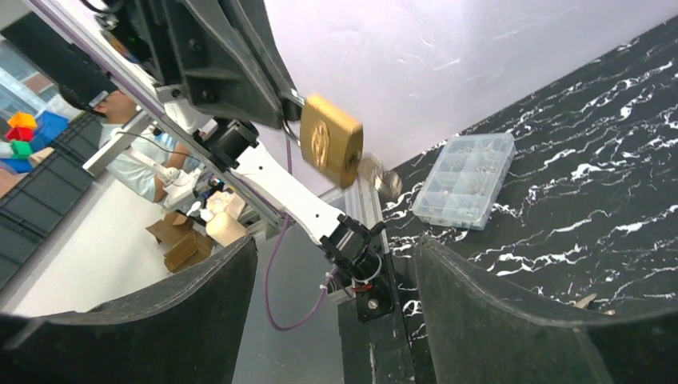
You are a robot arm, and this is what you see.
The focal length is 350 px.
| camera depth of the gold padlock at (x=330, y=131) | 15.3 cm |
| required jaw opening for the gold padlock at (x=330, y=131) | 3.4 cm |
